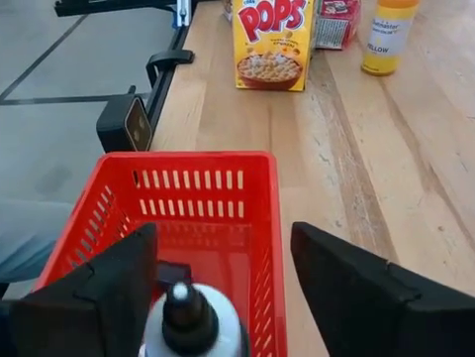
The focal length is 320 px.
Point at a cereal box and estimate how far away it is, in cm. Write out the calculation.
Location: (272, 40)
Edge pixels: (234, 46), (313, 46)
Size in pixels = 313 - 234 = 79 px
Physical size ≈ 7.5 cm
Depth = focal length × physical size / size in pixels = 320 × 7.5 / 79 = 30.4 cm
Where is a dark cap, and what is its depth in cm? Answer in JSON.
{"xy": [191, 322], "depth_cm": 7.8}
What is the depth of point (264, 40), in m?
0.306
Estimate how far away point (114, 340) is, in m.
0.067
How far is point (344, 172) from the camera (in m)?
0.249
